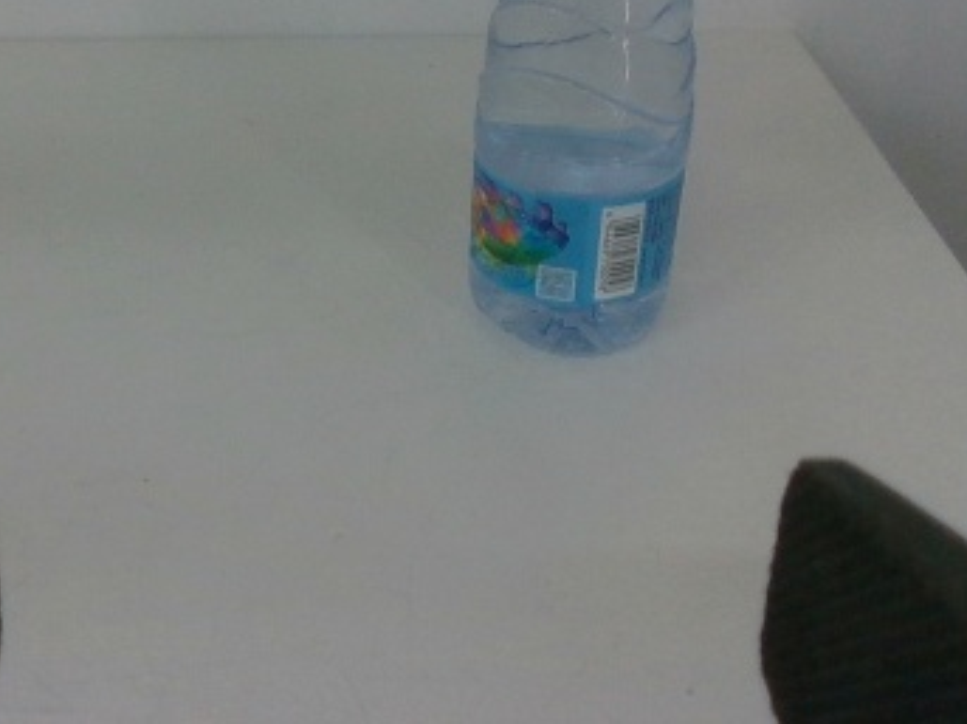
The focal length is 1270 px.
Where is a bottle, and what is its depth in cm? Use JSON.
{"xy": [582, 130], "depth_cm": 36.1}
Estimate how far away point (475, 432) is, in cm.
37.6
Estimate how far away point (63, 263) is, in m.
0.461
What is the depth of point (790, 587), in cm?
11.3
